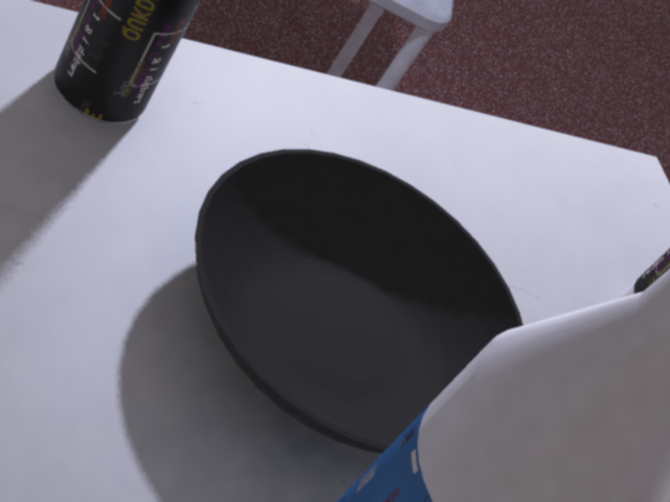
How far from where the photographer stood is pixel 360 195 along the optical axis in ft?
2.168

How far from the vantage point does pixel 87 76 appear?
617 millimetres

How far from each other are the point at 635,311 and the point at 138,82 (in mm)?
353

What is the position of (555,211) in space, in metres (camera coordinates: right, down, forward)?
(0.148, -0.026, 0.795)

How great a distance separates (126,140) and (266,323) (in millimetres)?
131

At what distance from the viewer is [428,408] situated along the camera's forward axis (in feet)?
1.317

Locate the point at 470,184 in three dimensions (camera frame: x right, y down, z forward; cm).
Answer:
(8.8, -4.3, 76.8)

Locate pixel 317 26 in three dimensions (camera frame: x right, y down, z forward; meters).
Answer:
(-0.037, -0.477, 2.522)

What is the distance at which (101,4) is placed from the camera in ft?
1.941

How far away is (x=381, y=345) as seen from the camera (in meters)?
0.629

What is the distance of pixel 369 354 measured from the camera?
0.620 meters

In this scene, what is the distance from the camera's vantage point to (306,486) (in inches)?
21.71

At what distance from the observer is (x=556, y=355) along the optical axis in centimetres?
35.3

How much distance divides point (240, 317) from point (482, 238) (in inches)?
8.12

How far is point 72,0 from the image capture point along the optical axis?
2191 millimetres

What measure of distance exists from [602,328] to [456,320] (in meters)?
0.303
